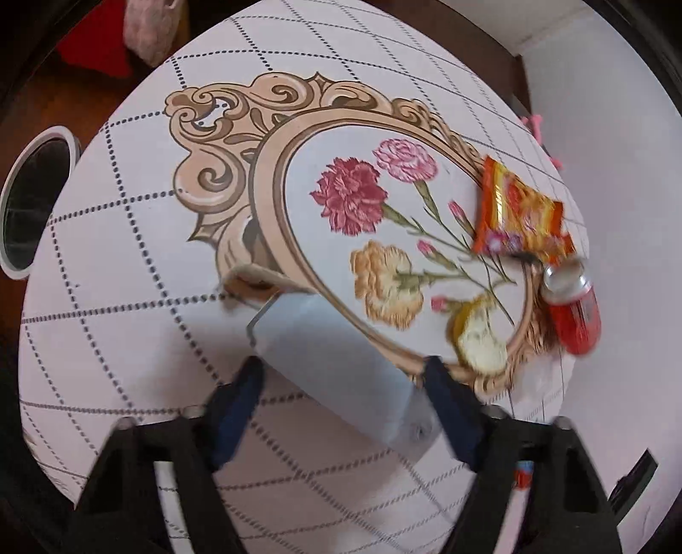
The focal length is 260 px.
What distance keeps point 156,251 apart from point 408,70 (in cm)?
39.4

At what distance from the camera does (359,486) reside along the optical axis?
0.192 m

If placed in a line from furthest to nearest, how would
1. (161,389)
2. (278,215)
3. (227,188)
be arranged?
1. (278,215)
2. (227,188)
3. (161,389)

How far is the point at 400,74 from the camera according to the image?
0.889 feet

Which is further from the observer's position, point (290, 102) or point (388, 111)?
point (388, 111)

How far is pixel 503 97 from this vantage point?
3.171 ft

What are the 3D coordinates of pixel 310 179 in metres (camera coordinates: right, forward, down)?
(-0.030, 0.218, -0.098)

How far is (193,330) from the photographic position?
158 mm

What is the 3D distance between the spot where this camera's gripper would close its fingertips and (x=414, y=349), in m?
0.137

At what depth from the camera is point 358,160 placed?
0.239 meters

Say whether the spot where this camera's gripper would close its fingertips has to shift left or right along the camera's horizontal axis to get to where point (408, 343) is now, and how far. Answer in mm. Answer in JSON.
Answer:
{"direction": "right", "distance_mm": 63}

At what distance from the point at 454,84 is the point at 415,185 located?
0.252 metres

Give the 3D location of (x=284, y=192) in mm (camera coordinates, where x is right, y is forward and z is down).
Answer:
(-50, 206, -81)

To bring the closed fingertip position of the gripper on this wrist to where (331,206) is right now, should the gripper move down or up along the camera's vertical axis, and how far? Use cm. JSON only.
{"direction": "up", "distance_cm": 10.9}

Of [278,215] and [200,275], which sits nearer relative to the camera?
[200,275]

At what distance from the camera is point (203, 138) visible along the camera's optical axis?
0.565ft

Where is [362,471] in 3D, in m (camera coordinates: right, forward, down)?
(0.017, 0.193, 0.165)

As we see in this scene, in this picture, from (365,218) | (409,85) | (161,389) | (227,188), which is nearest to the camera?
(161,389)

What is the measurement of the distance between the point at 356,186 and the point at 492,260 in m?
0.204

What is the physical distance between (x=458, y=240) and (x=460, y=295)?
0.065 metres

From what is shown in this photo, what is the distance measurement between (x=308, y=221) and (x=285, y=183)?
0.129 feet

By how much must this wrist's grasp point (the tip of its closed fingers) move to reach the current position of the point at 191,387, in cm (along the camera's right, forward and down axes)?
(-10.7, 2.1, 3.5)

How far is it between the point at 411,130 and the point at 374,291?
0.669ft

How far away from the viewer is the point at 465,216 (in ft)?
0.944

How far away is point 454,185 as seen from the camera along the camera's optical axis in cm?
28.5

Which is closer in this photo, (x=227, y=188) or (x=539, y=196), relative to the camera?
(x=227, y=188)

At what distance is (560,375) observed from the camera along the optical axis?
0.334 meters
